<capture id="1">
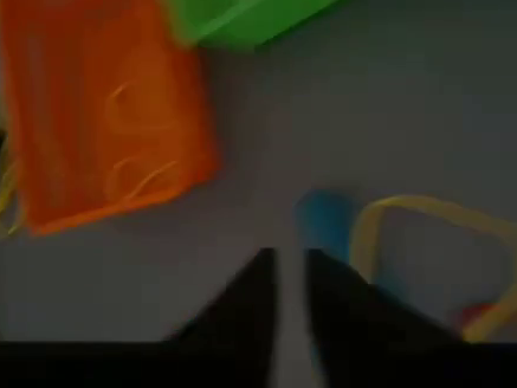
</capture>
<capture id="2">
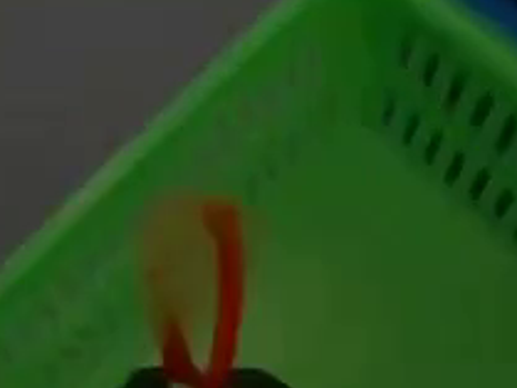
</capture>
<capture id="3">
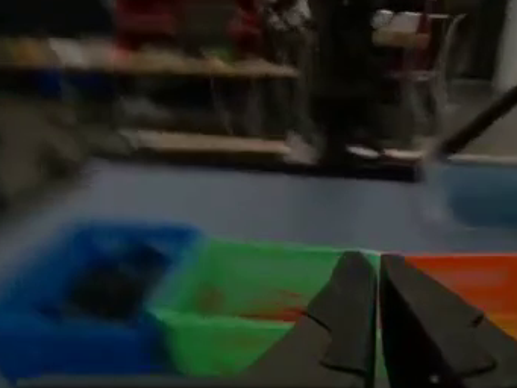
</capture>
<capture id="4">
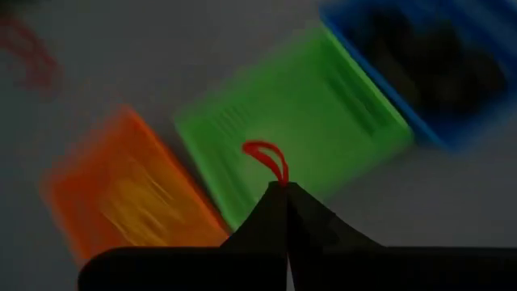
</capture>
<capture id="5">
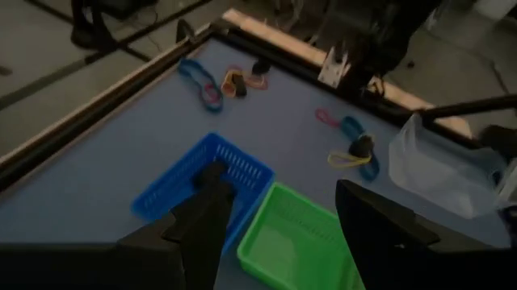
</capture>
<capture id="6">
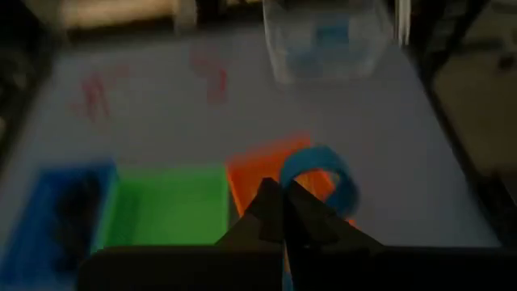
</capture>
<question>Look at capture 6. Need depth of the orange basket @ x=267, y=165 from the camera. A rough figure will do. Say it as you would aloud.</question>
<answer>Thirty-four centimetres.</answer>
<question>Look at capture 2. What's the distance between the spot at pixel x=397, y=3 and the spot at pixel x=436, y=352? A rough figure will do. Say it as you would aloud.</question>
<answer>Eight centimetres.</answer>
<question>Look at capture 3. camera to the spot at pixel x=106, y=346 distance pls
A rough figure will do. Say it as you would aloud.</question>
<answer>Thirty-one centimetres.</answer>
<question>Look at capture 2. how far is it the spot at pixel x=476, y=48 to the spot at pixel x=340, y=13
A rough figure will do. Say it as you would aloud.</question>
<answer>Three centimetres.</answer>
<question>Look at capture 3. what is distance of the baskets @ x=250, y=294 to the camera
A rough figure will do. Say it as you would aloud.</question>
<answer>Forty-one centimetres.</answer>
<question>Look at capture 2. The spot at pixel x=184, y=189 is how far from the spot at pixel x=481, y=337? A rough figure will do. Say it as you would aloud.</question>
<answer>Eight centimetres.</answer>
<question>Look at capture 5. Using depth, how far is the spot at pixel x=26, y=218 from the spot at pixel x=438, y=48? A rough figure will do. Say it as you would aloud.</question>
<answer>Four hundred thirty-nine centimetres.</answer>
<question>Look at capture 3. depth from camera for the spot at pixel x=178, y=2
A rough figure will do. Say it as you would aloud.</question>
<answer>Three hundred fifty centimetres.</answer>
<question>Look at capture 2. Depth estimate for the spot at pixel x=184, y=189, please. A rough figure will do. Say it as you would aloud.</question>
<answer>Nineteen centimetres.</answer>
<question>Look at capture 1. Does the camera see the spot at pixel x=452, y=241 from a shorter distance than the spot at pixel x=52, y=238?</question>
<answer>Yes.</answer>
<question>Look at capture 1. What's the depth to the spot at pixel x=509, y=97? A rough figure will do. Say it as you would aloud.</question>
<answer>Eighteen centimetres.</answer>
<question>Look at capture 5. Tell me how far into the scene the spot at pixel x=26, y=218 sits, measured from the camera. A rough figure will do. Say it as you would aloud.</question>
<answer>Thirty centimetres.</answer>
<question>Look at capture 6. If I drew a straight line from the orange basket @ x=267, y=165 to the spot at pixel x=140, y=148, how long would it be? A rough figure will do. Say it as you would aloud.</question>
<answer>Twenty-two centimetres.</answer>
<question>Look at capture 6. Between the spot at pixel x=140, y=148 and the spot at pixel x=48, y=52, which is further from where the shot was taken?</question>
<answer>The spot at pixel x=48, y=52.</answer>
